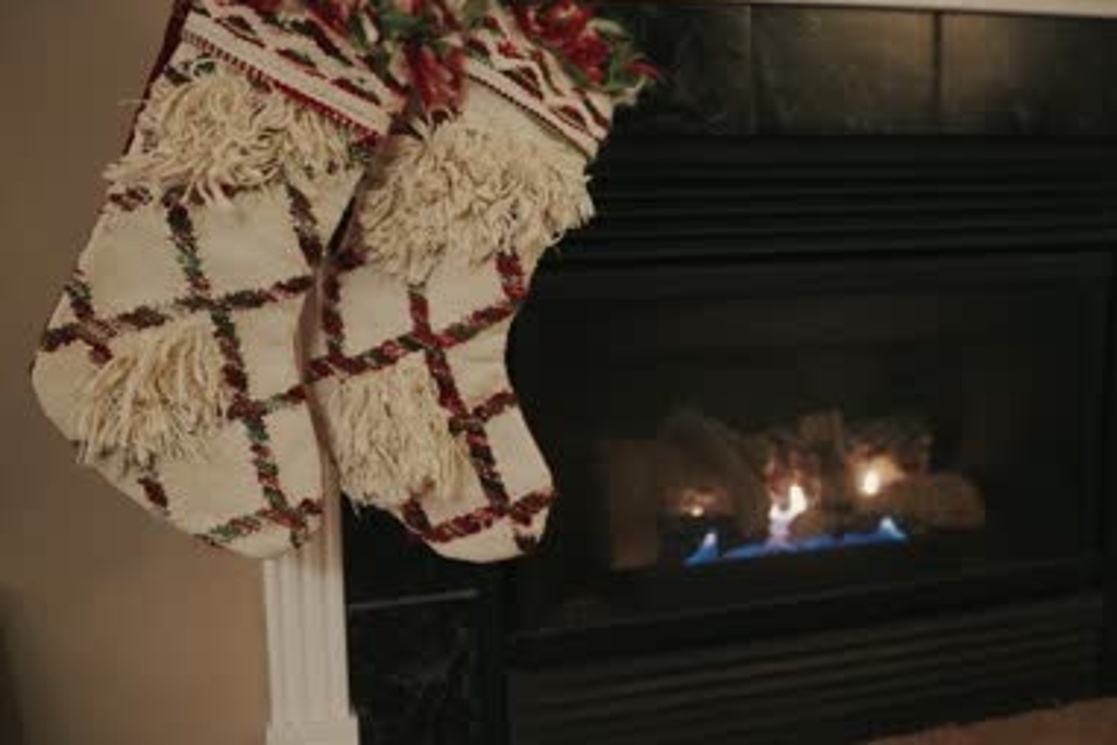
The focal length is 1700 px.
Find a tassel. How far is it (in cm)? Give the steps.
Pixel: (224, 139)
Opposite edges: (107, 171), (347, 136)
Size in the image = √((347 - 107)² + (171 - 136)²) = 243 px
Physical size ≈ 18.0 cm
Depth = focal length · physical size / size in the image = 1700 · 18.0 / 243 = 125.9 cm
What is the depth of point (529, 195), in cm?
132.8
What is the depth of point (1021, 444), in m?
1.88
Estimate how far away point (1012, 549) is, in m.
1.87
